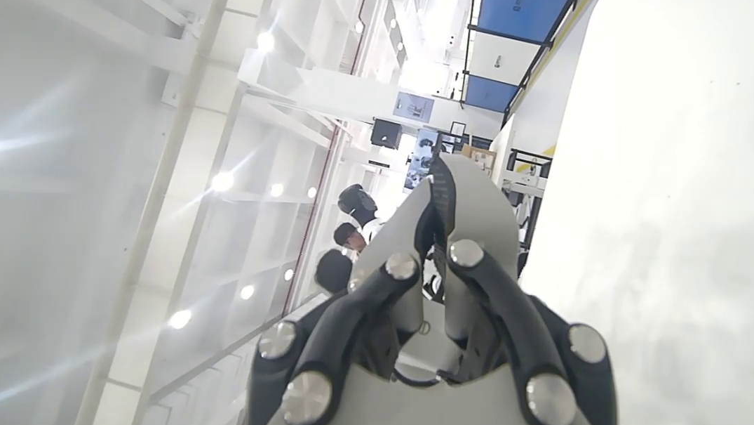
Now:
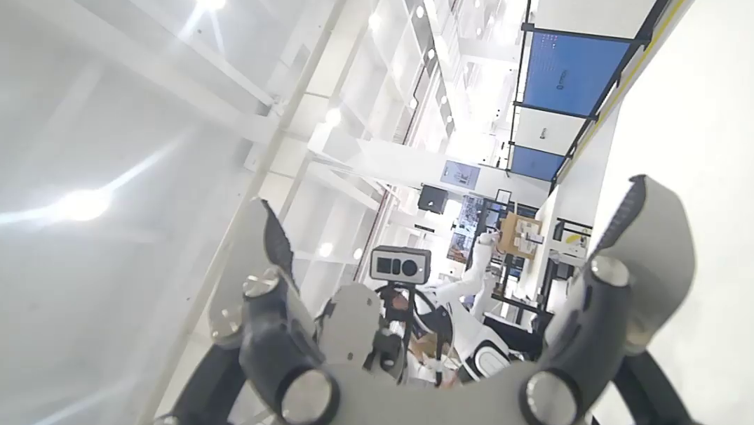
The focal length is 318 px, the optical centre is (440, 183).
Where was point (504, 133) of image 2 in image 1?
[458, 62]
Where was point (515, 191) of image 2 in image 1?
[469, 123]
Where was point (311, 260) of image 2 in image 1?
[260, 201]
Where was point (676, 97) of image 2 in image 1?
out of view
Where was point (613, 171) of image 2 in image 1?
[577, 94]
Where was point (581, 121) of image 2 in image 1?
[536, 47]
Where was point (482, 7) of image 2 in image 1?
out of view
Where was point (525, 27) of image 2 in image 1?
out of view
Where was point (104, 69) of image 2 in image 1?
out of view
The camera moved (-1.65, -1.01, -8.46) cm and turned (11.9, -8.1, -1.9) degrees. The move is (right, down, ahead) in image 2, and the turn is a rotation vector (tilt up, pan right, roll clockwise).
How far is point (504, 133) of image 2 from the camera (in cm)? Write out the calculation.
In image 1: (458, 62)
Lens distortion: small
Without the rotation = (458, 62) rotated by (-11.9, 8.1, 1.9) degrees = (504, 133)
Parallax in x = 504 - 504 = 0 px, too small to triangulate
Estimated depth ≈ 832.2 cm
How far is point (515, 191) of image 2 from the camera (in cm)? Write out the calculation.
In image 1: (469, 123)
Lens distortion: small
Without the rotation = (469, 123) rotated by (-11.9, 8.1, 1.9) degrees = (515, 191)
Parallax in x = 515 - 515 = 0 px, too small to triangulate
Estimated depth ≈ 600.1 cm
